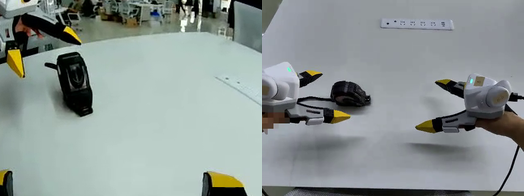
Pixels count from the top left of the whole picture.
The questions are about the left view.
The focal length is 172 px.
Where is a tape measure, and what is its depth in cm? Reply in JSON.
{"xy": [73, 82], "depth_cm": 27.2}
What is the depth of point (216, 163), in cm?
17.2
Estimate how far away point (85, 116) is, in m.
0.282
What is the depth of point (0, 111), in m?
0.302
